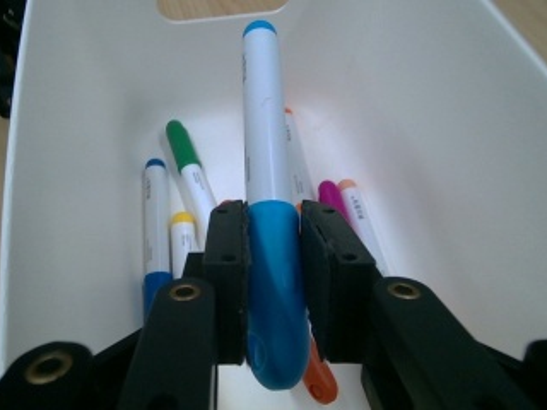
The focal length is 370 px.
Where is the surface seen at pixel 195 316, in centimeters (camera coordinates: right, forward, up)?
(-1.3, 6.2, -1.9)

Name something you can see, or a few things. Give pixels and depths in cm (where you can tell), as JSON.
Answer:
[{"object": "white bin", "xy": [428, 103], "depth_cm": 20.2}, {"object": "orange cap", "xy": [320, 380], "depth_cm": 19.5}, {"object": "blue marker", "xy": [267, 146]}]

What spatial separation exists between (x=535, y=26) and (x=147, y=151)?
413 millimetres

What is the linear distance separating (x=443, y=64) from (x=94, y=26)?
185 millimetres

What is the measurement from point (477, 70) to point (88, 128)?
18.2 cm

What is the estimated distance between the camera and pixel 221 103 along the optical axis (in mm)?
286

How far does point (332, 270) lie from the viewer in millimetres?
77

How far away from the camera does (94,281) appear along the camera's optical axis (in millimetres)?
150

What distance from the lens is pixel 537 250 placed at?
0.509 feet

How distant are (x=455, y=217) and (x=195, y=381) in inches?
7.20

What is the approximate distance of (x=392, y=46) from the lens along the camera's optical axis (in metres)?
0.221

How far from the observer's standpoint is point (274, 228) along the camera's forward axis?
9.9 cm

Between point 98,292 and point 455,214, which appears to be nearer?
point 98,292

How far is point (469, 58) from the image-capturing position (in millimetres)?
170

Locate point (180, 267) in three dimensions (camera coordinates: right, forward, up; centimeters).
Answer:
(-5.7, 22.1, -3.8)

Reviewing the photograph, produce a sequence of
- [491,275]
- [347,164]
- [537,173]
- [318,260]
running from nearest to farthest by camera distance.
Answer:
[318,260]
[537,173]
[491,275]
[347,164]

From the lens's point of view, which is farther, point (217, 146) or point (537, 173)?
point (217, 146)

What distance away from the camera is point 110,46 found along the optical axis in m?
0.214
